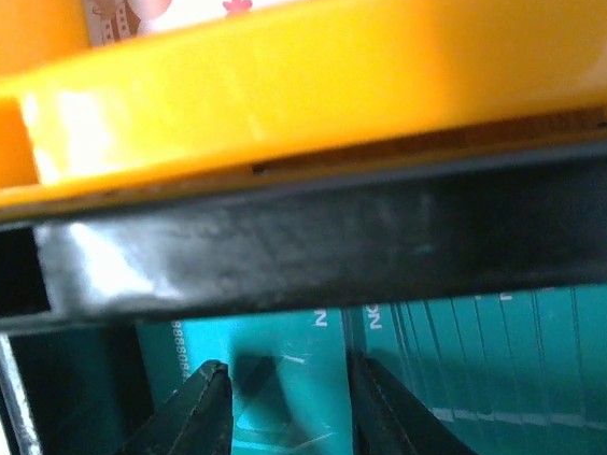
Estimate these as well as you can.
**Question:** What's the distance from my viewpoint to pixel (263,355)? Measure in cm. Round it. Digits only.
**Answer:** 10

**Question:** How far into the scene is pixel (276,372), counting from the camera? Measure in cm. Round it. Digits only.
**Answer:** 10

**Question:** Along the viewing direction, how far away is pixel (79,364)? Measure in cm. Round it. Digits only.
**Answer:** 9

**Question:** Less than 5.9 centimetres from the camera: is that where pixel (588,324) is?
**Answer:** Nope

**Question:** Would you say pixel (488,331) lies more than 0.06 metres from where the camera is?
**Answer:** Yep

